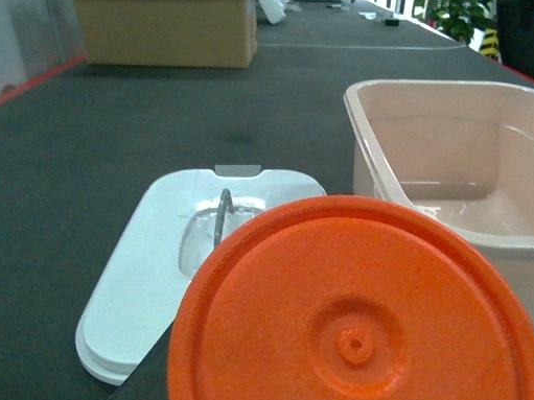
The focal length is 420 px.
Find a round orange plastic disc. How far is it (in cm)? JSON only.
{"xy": [342, 320], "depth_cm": 6.6}
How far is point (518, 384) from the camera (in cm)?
6.2
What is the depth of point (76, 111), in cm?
86.3
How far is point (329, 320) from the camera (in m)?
0.066
